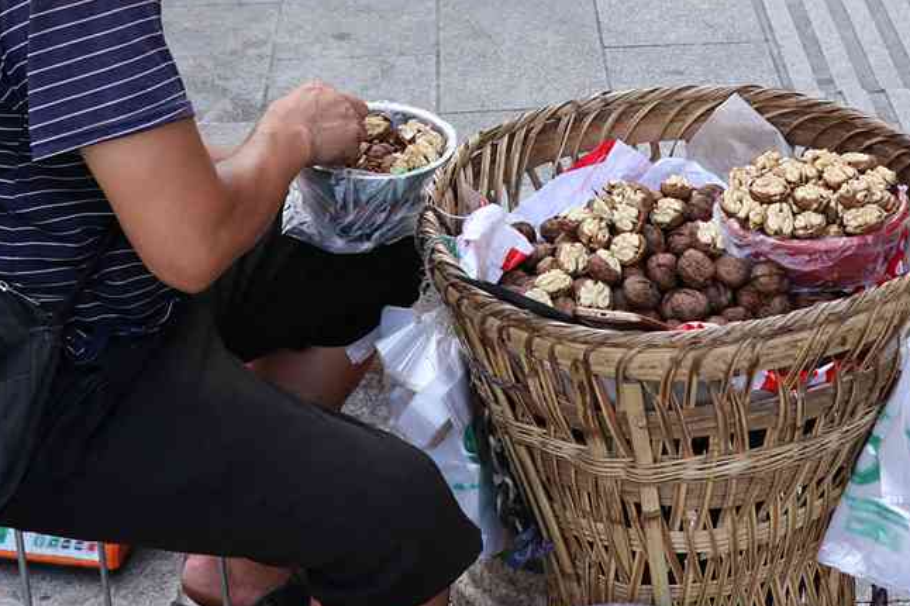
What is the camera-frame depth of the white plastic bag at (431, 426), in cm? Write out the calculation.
Edges: (422, 299), (487, 554)
Actual span across the view ≈ 37.8 cm
Apparent span = √((487 − 422)² + (554 − 299)²) = 263 px
Focal length ≈ 1780 px
Distance from the camera = focal length × actual span ÷ apparent span = 1780 × 37.8 ÷ 263 = 255.8 cm
